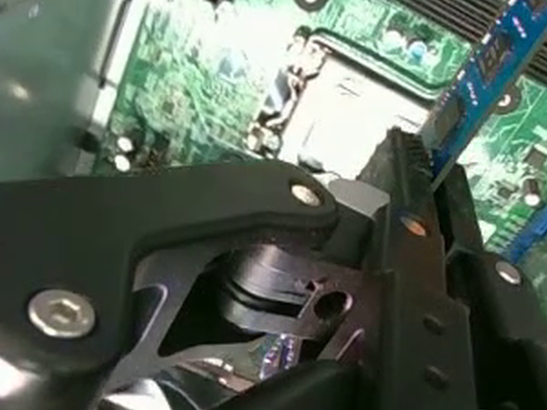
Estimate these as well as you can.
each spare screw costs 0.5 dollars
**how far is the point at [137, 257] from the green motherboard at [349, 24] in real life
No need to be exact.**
Measured in 3D, the distance from the green motherboard at [349, 24] to the point at [137, 257] is 177 millimetres.

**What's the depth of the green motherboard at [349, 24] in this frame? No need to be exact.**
The camera is separated from the green motherboard at [349, 24] by 247 millimetres.

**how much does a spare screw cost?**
0.5 dollars

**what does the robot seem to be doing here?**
it seems to be handling a memory stick over a computer's circuit board.

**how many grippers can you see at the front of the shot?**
there's one gripper.

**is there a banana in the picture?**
no, there's no banana in view.

